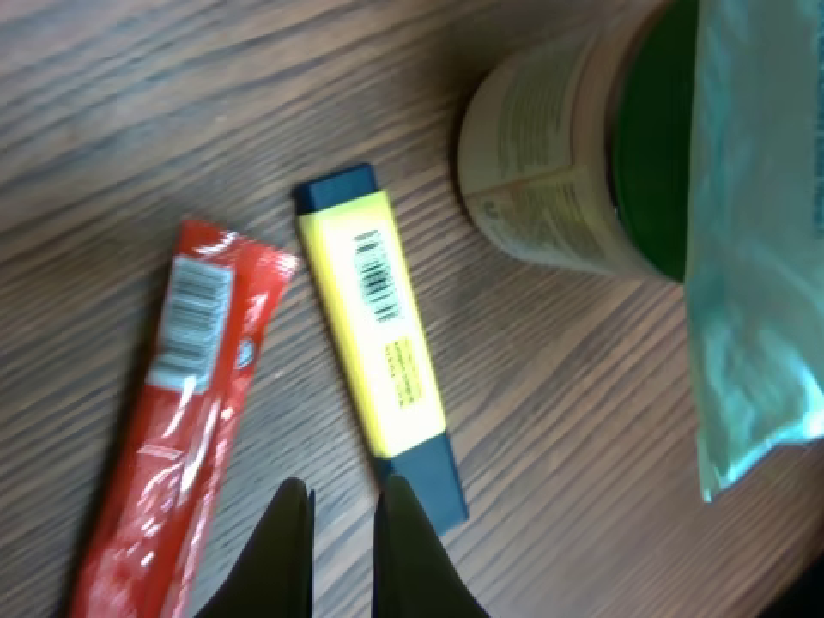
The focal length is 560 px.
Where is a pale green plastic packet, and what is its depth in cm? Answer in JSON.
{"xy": [785, 301], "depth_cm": 8.8}
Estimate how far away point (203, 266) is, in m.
0.143
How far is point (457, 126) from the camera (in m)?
0.171
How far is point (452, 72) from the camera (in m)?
0.167
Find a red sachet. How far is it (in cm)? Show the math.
Position in the image: (230, 273)
Edge pixels: (133, 418), (230, 449)
Size in the image = √((230 - 133)² + (449 - 418)²) = 102 px
Physical size ≈ 2.7 cm
Depth = focal length · physical size / size in the image = 560 · 2.7 / 102 = 14.8 cm
